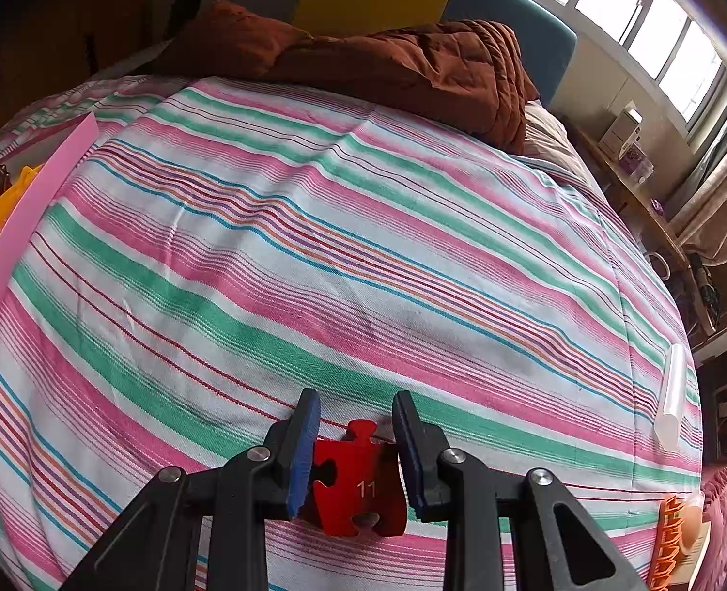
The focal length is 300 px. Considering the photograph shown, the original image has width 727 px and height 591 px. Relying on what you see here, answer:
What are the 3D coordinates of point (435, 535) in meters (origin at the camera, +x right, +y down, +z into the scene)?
(0.031, 0.098, 0.092)

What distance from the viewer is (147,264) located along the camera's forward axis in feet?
0.40

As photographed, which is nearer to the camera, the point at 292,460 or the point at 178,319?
the point at 292,460

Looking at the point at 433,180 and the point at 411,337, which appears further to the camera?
the point at 433,180

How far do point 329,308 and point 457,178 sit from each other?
0.555ft

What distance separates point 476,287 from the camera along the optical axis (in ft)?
0.56

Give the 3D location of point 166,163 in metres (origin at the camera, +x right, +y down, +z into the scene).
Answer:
(-0.135, -0.095, 0.160)

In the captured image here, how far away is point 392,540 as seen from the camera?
87 mm

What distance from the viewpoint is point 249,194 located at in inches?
6.34

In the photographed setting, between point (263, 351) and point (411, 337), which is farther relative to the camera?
point (411, 337)

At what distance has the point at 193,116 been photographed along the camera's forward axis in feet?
0.63

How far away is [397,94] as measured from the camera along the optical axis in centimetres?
26.3

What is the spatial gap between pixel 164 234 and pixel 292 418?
0.12 m

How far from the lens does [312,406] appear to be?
0.10m

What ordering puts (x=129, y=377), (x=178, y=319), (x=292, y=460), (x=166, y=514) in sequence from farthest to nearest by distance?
(x=178, y=319) → (x=129, y=377) → (x=292, y=460) → (x=166, y=514)

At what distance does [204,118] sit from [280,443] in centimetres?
25.5

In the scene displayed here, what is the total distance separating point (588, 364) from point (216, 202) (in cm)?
26.8

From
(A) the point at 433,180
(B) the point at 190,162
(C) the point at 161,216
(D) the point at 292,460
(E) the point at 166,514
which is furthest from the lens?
(A) the point at 433,180

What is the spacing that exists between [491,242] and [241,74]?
0.30m

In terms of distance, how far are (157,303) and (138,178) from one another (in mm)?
107

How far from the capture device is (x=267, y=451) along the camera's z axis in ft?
0.24

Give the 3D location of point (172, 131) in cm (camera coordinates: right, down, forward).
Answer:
(-15.1, -13.6, 17.7)

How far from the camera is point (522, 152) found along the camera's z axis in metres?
0.33
